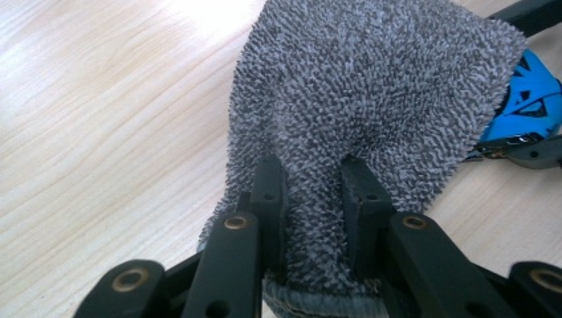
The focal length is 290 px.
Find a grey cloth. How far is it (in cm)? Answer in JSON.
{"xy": [370, 93], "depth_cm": 9.7}
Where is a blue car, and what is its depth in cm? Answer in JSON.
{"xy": [526, 100], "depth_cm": 14.0}
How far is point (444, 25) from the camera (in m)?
0.10
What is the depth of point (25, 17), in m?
0.22
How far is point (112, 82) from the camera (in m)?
0.19
